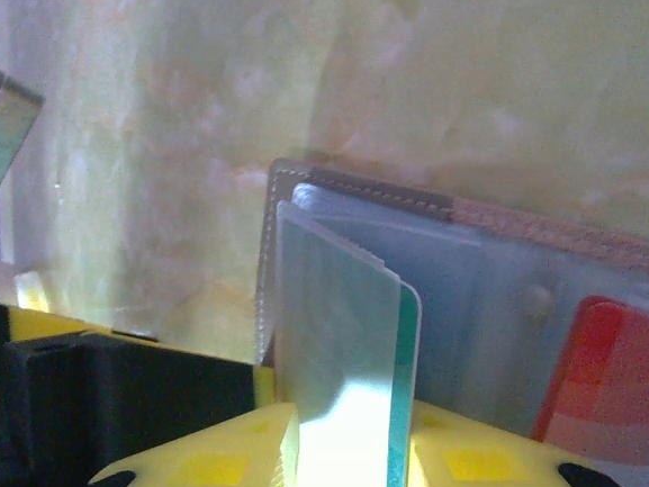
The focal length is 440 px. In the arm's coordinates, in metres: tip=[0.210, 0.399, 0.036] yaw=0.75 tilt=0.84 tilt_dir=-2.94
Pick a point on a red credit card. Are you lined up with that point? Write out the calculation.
Red credit card: pixel (631, 373)
Going straight down, the gripper lands at: (345, 422)
Offset right in the image ~ 0.048 m
Offset up in the image ~ 0.016 m
Image right, in the arm's axes = (cos(yaw), sin(yaw)) = (cos(0.75), sin(0.75)) = (0.732, 0.682)
Image up, in the arm's axes = (-sin(yaw), cos(yaw)) = (-0.682, 0.732)
Move = offset right * image right + offset up * image up = 0.048 * (0.732, 0.682) + 0.016 * (-0.682, 0.732) = (0.024, 0.044) m
Goal = tip + move = (0.210, 0.399) + (0.024, 0.044) = (0.234, 0.443) m
Length of the move = sqrt(0.024**2 + 0.044**2) = 0.050 m
Lined up (within 0.02 m)? 0.050 >= 0.02, so no
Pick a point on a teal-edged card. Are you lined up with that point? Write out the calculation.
Teal-edged card: pixel (402, 385)
Going straight down, the gripper lands at: (345, 422)
Offset right in the image ~ 0.017 m
Offset up in the image ~ 0.013 m
Image right, in the arm's axes = (cos(yaw), sin(yaw)) = (cos(0.75), sin(0.75)) = (0.732, 0.682)
Image up, in the arm's axes = (-sin(yaw), cos(yaw)) = (-0.682, 0.732)
Move = offset right * image right + offset up * image up = 0.017 * (0.732, 0.682) + 0.013 * (-0.682, 0.732) = (0.004, 0.021) m
Goal = tip + move = (0.210, 0.399) + (0.004, 0.021) = (0.214, 0.420) m
Length of the move = sqrt(0.004**2 + 0.021**2) = 0.021 m
Lined up (within 0.02 m)? 0.021 >= 0.02, so no
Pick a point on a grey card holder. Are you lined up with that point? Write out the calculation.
Grey card holder: pixel (503, 222)
Going straight down, the gripper lands at: (345, 422)
Offset right in the image ~ 0.024 m
Offset up in the image ~ 0.042 m
Image right, in the arm's axes = (cos(yaw), sin(yaw)) = (cos(0.75), sin(0.75)) = (0.732, 0.682)
Image up, in the arm's axes = (-sin(yaw), cos(yaw)) = (-0.682, 0.732)
Move = offset right * image right + offset up * image up = 0.024 * (0.732, 0.682) + 0.042 * (-0.682, 0.732) = (-0.011, 0.047) m
Goal = tip + move = (0.210, 0.399) + (-0.011, 0.047) = (0.199, 0.446) m
Length of the move = sqrt((-0.011)**2 + 0.047**2) = 0.048 m
Lined up (within 0.02 m)? 0.048 >= 0.02, so no
